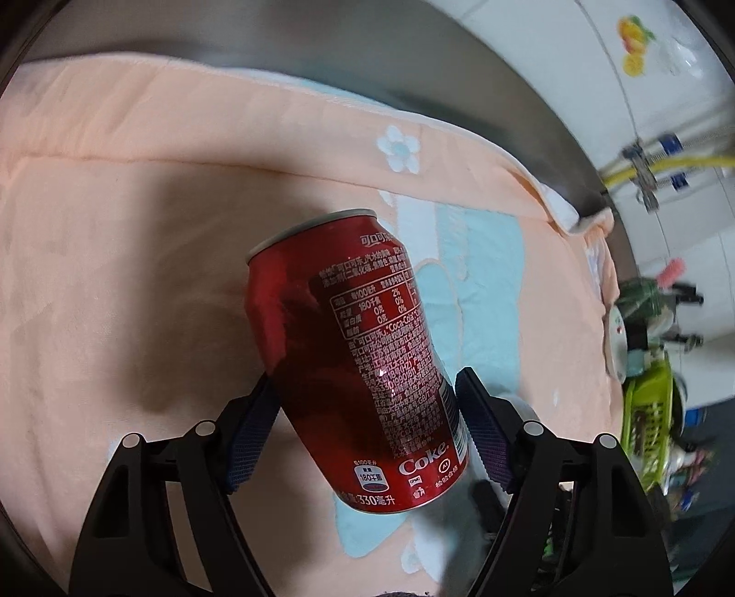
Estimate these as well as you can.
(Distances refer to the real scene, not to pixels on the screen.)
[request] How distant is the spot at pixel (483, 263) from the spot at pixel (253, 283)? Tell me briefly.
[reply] roughly 20.3 cm
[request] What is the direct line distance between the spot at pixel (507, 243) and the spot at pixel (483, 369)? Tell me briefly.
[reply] I get 14.4 cm.
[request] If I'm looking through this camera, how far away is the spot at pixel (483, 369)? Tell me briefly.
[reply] The spot at pixel (483, 369) sits about 20.6 cm away.
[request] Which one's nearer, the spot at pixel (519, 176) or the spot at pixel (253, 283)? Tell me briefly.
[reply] The spot at pixel (253, 283) sits closer.
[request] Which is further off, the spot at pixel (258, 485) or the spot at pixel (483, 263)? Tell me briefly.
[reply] The spot at pixel (483, 263).
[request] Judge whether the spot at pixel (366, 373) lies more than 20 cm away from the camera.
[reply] No.
